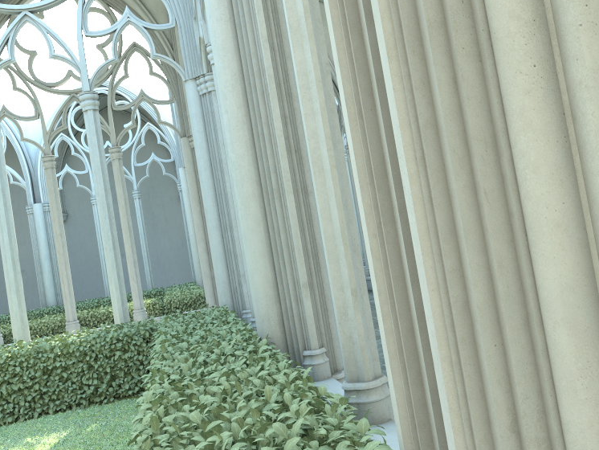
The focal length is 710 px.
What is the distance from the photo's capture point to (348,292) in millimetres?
3739

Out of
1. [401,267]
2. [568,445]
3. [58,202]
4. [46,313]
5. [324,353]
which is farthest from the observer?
[46,313]

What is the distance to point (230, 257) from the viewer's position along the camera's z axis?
9756 millimetres

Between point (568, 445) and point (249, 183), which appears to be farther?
point (249, 183)

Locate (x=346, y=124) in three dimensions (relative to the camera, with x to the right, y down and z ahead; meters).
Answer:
(0.14, -0.29, 2.03)

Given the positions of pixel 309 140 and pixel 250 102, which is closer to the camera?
pixel 309 140

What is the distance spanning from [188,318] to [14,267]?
8.84 feet

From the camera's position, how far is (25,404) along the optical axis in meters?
8.45

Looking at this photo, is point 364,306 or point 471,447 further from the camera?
point 364,306

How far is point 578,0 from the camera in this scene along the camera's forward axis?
4.53ft

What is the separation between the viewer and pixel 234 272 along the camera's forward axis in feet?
31.9

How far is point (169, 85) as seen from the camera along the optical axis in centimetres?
1457

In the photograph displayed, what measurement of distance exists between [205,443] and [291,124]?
3.14 m

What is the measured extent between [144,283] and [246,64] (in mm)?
22175

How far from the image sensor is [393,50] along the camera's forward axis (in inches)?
63.1

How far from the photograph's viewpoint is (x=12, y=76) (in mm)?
14038

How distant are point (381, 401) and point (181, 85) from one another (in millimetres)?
11623

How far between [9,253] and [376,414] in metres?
7.11

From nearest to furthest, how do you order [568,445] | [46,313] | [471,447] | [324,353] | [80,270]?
[568,445]
[471,447]
[324,353]
[46,313]
[80,270]

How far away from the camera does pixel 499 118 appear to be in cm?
150

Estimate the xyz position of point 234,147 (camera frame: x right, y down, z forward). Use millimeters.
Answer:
(-491, -582, 5341)

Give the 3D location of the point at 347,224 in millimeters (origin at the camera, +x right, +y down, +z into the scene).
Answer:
(253, -3, 3762)

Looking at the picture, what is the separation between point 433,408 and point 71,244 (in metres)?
25.8
